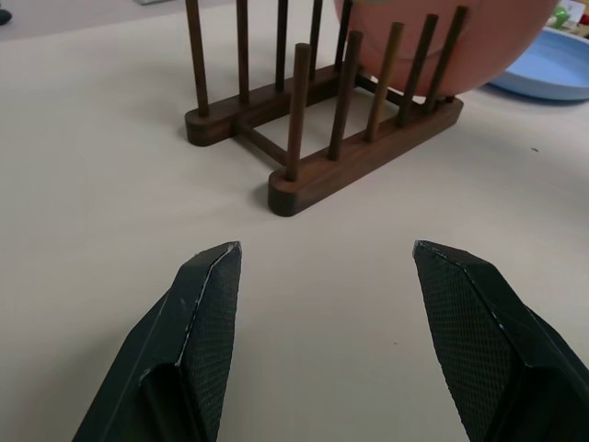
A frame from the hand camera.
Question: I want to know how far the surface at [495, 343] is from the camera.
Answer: Its depth is about 65 mm.

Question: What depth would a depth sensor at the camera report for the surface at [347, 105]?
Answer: Estimated at 203 mm.

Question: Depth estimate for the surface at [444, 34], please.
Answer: Maybe 259 mm.

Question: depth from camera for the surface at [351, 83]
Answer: It's roughly 193 mm from the lens.

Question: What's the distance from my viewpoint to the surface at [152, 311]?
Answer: I'd say 69 mm.

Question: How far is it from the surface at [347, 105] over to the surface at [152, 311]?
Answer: Roughly 167 mm.

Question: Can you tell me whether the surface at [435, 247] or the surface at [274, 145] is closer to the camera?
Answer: Going with the surface at [435, 247].

